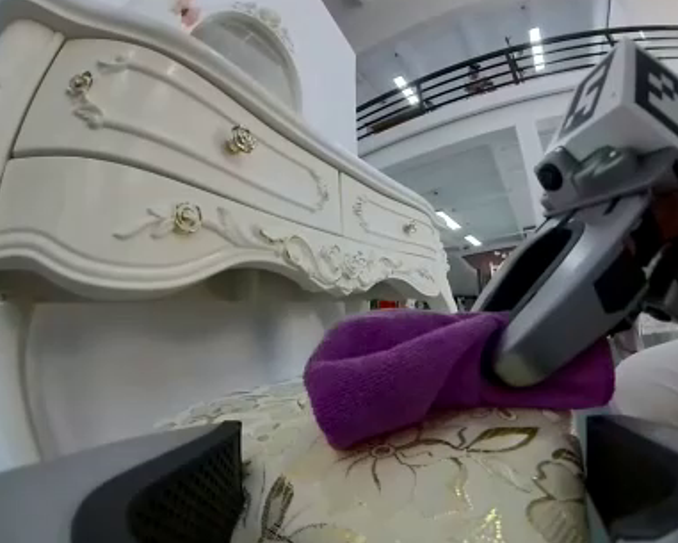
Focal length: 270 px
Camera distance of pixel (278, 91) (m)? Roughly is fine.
Pixel (278, 91) sits about 0.96 m away.
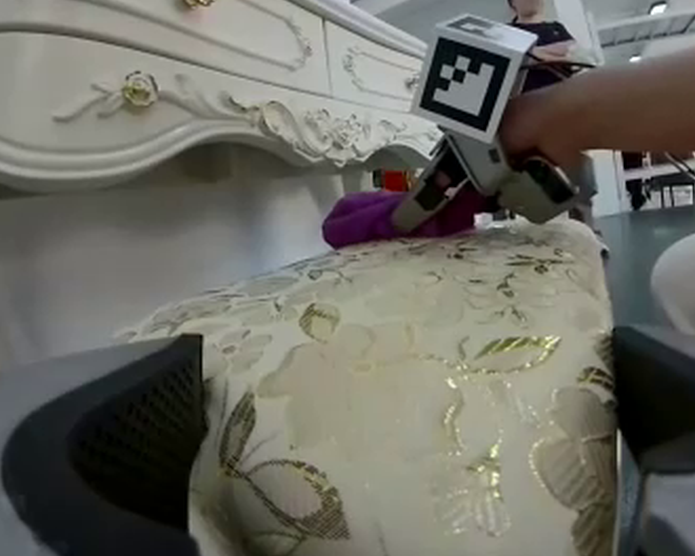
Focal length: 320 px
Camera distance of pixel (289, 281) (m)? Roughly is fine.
Pixel (289, 281) sits about 0.20 m away.
